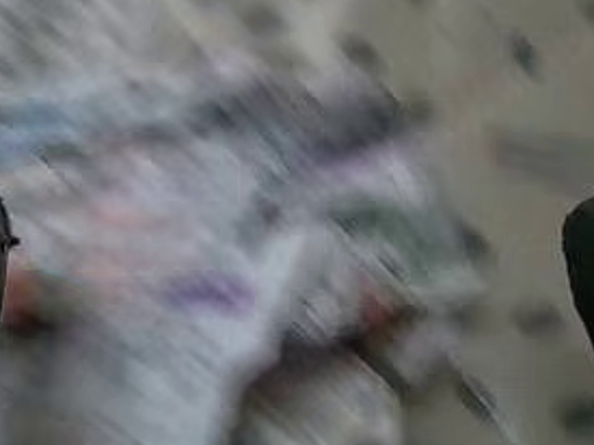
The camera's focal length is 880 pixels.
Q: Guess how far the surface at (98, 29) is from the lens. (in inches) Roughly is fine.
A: I'd say 6 inches.
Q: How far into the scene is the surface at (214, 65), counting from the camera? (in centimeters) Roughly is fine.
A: About 15 centimeters from the camera.
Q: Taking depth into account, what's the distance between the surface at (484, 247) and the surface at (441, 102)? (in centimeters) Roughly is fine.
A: About 3 centimeters, straight-line.
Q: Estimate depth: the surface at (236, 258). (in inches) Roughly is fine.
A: The surface at (236, 258) sits about 5 inches away.
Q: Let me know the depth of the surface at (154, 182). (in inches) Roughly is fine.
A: That's 5 inches.
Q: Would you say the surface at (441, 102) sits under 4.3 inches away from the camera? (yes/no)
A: No.
